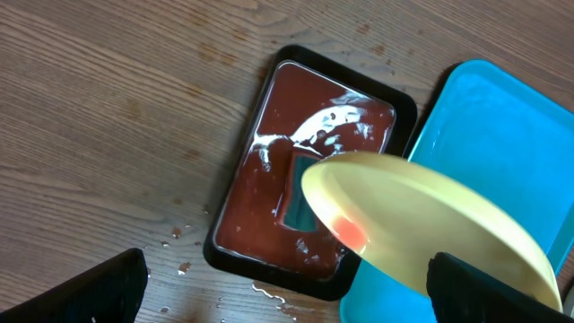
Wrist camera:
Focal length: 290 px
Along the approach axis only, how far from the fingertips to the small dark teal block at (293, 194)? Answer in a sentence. Ignoring sideways offset, the small dark teal block at (293, 194) is ahead of the fingertips along the gripper's axis by 0.232 meters.
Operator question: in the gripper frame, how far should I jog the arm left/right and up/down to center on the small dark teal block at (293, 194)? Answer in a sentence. The in-plane displacement from the gripper axis to the small dark teal block at (293, 194) amounts to 0.007 meters right and 0.119 meters down.
